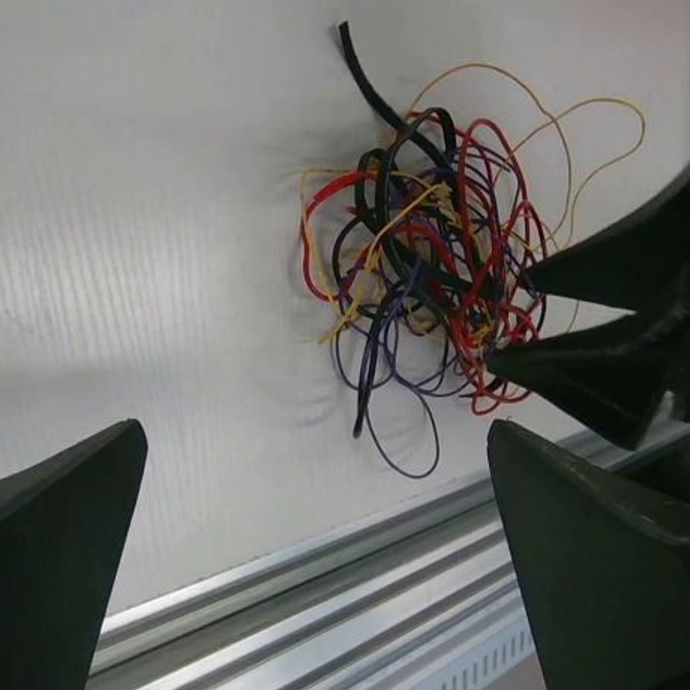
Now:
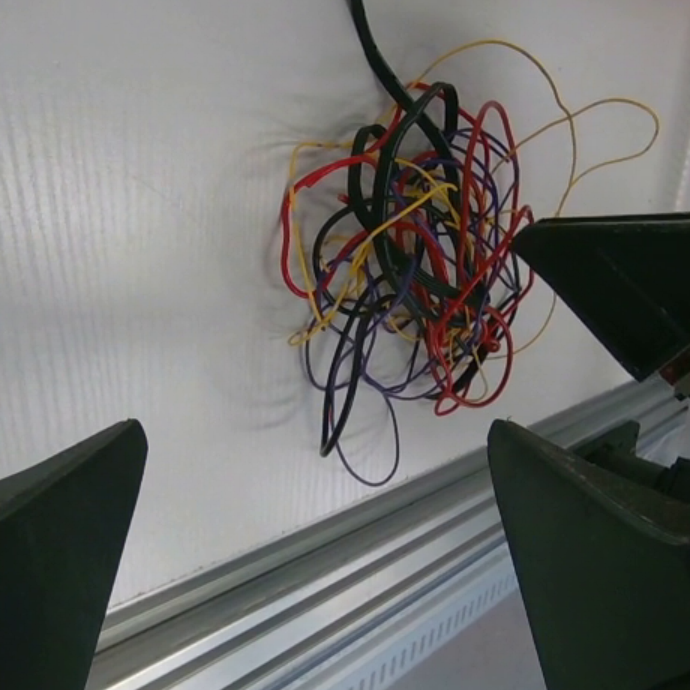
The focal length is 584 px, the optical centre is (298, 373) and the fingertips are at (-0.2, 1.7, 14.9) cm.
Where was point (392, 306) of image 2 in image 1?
[413, 307]
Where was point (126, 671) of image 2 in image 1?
[189, 657]
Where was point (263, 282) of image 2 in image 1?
[290, 292]
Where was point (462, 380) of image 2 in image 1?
[499, 379]
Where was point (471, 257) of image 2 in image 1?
[480, 254]
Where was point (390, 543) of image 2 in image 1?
[448, 545]
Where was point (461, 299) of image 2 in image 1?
[473, 291]
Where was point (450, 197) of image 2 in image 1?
[452, 201]
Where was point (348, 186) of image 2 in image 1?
[355, 200]
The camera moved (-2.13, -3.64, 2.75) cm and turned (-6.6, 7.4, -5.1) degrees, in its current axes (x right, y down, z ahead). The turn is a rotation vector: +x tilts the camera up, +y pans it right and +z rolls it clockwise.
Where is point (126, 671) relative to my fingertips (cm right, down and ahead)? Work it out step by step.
Same point in image 1: (189, 657)
Lens distortion: small
Corrected for the turn = (189, 657) rotated by (6.6, -7.4, 5.1) degrees = (94, 572)
Disparity in y = 572 - 671 = -99 px
Pixels from centre = 572 - 373 = 199 px
Depth = (focal length * move down - pixels from centre * move ahead) / disparity = (584 * (-3.64) - 199 * 2.75) / (-99) = (-2125.76 - 547.25) / (-99) = -2673.01 / (-99) = 27.0 cm
Right of the camera = (x - centre x) * depth / focal length = (126 - 298) * 27.0 / 584 = -8.0 cm
Down from the camera = (y - centre y) * depth / focal length = (671 - 373) * 27.0 / 584 = 13.8 cm
From the fingertips = (right, down, depth) - fingertips = (-8.0, 13.8, 27.0) - (-0.2, 1.7, 14.9) = (-7.8, 12.1, 12.1) cm
Is that point where the fingertips would close? no
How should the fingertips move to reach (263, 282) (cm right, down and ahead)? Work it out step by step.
Same point in image 1: (290, 292)
Lens distortion: small
Corrected for the turn = (290, 292) rotated by (6.6, -7.4, 5.1) degrees = (224, 217)
Disparity in y = 217 - 282 = -65 px
Pixels from centre = 217 - 373 = -156 px
Depth = (focal length * move down - pixels from centre * move ahead) / disparity = (584 * (-3.64) - (-156) * 2.75) / (-65) = (-2125.76 - (-429)) / (-65) = -1696.76 / (-65) = 26.1 cm
Right of the camera = (x - centre x) * depth / focal length = (263 - 298) * 26.1 / 584 = -1.6 cm
Down from the camera = (y - centre y) * depth / focal length = (282 - 373) * 26.1 / 584 = -4.1 cm
From the fingertips = (right, down, depth) - fingertips = (-1.6, -4.1, 26.1) - (-0.2, 1.7, 14.9) = (-1.4, -5.8, 11.2) cm
Is that point where the fingertips would close? no
